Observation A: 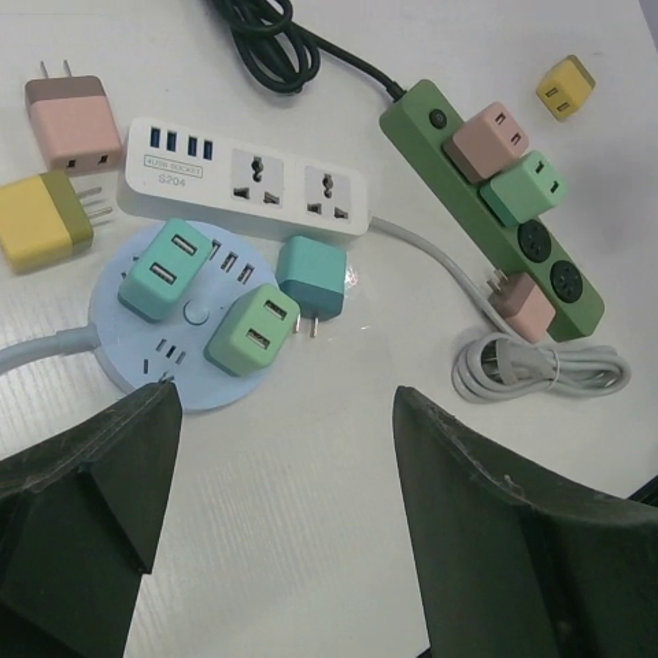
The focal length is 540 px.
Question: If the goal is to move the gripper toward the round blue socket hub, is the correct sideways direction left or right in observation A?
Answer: Left.

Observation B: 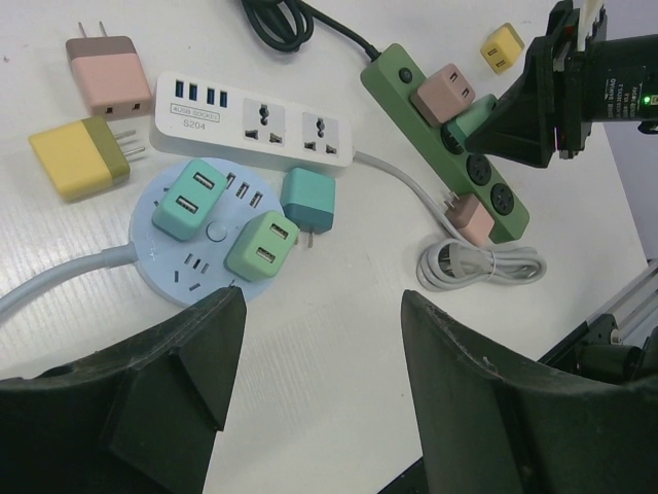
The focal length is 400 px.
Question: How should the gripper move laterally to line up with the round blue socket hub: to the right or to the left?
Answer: Left.

